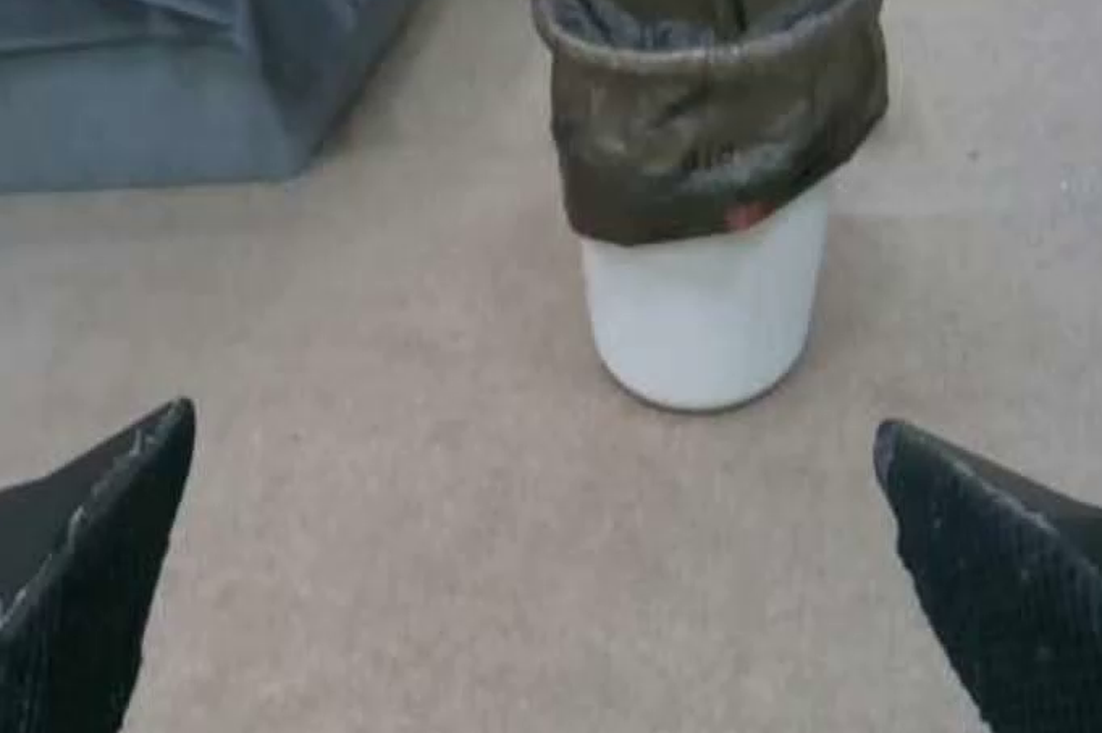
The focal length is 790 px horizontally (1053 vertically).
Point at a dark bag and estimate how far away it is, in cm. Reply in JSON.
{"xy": [716, 100], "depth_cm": 52.2}
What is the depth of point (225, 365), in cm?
85.7
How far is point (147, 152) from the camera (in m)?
1.14
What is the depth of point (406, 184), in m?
1.02
